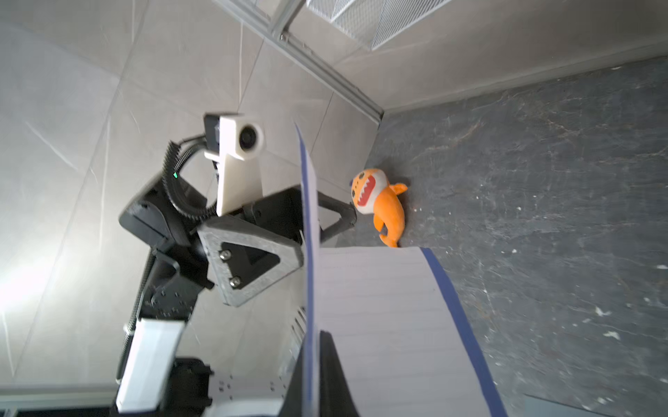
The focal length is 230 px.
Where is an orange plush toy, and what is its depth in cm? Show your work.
Position in the image: (374, 194)
Edge pixels: (361, 172), (404, 226)
Span in the image = sqrt((404 - 361)**2 + (226 - 172)**2) = 69 px
True span ~ 17.7 cm
Distance = focal length * true span / span in the image = 230 * 17.7 / 69 = 59.0 cm
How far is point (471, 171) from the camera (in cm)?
48.3
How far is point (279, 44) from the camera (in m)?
0.649
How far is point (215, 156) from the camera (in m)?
0.196
